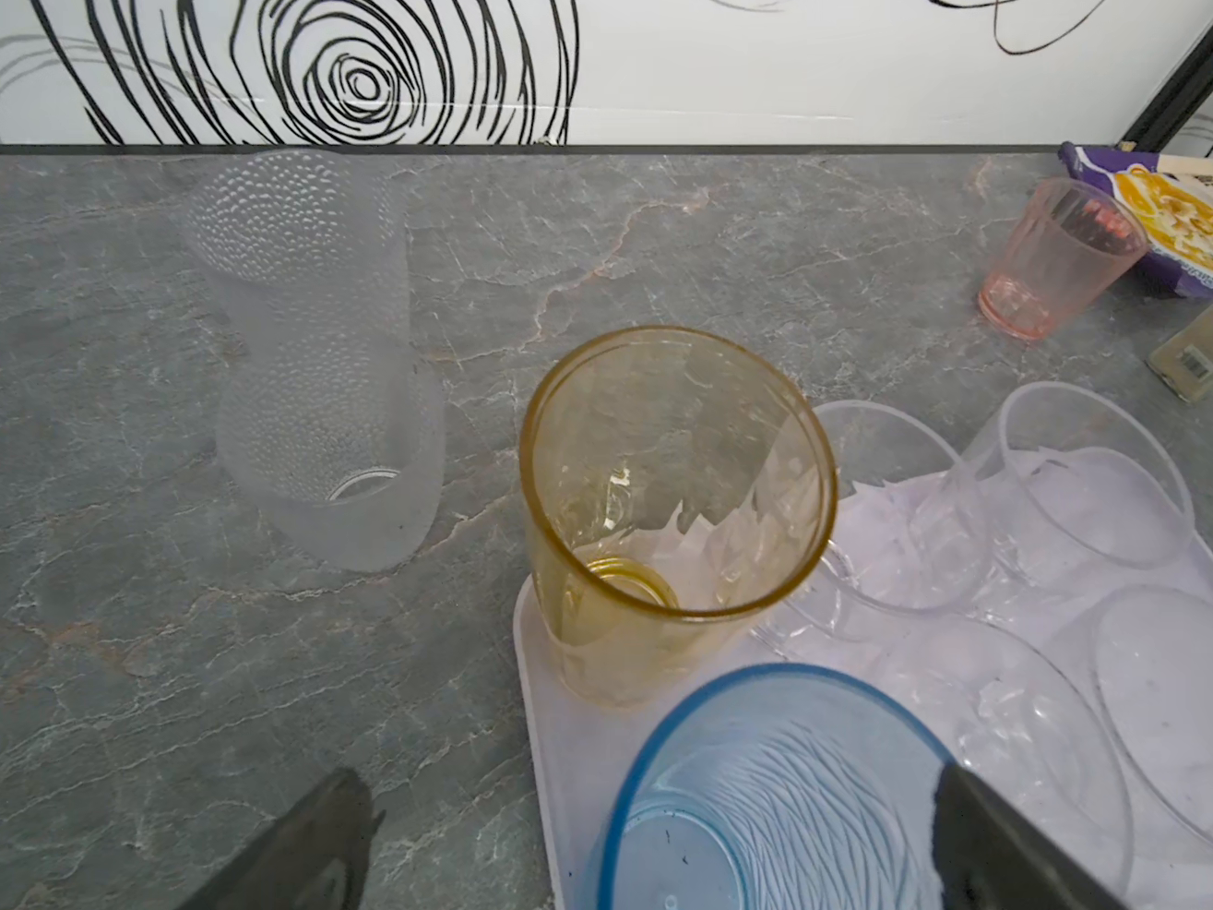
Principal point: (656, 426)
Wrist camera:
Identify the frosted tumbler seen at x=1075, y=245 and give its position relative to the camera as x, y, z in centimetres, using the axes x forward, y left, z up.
(37.4, -25.4, 11.1)

